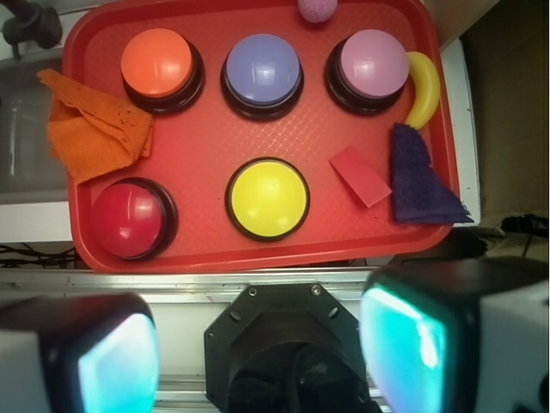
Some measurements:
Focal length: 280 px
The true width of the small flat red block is 3.2cm.
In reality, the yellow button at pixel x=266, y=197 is 8.2cm wide.
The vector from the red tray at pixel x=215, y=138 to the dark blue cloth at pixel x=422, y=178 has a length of 22.3cm.
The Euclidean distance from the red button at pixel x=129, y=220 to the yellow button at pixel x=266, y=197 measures 13.7cm.
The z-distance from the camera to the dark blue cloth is 28.9cm.
